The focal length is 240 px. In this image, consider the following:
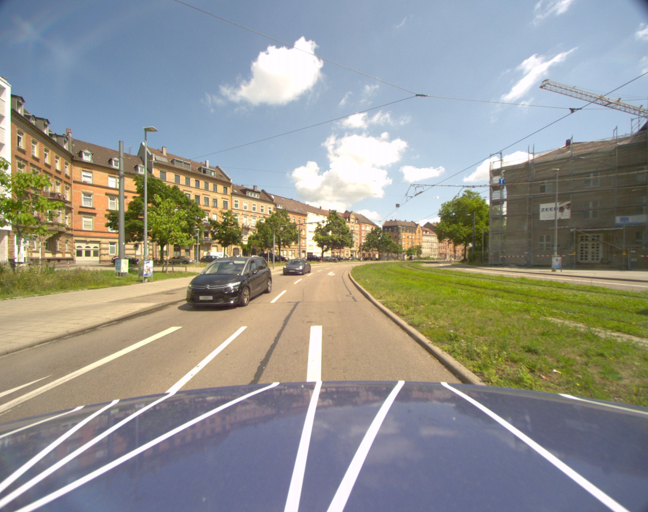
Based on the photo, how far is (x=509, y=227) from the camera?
31704mm

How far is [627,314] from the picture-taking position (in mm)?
6357

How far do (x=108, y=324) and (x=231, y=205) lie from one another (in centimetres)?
5519

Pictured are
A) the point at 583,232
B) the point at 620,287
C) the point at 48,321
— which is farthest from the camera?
the point at 583,232

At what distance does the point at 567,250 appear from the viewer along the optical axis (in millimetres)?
28451

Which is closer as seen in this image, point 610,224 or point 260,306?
point 260,306

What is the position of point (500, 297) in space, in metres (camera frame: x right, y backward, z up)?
(6.49, -9.08, -1.54)

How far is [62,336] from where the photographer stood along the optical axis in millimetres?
5090

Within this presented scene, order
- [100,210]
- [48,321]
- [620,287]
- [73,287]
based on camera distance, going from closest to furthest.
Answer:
[48,321] < [73,287] < [620,287] < [100,210]

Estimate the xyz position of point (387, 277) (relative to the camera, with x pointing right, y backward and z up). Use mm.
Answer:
(4376, -16972, -1514)

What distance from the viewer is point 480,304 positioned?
24.9ft

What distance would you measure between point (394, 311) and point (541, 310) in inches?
160

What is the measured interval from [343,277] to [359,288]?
709cm

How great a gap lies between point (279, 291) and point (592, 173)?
36.3 meters

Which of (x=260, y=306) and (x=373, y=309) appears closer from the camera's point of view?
(x=373, y=309)

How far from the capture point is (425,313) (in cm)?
647

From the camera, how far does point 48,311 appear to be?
692 cm

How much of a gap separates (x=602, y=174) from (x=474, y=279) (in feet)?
81.0

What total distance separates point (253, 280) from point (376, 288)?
19.4 ft

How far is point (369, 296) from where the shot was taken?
9346 mm

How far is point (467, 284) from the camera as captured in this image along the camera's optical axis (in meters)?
12.8

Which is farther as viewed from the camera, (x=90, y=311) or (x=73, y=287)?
(x=73, y=287)

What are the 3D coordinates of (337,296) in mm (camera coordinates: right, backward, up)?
(542, -10296, -1715)
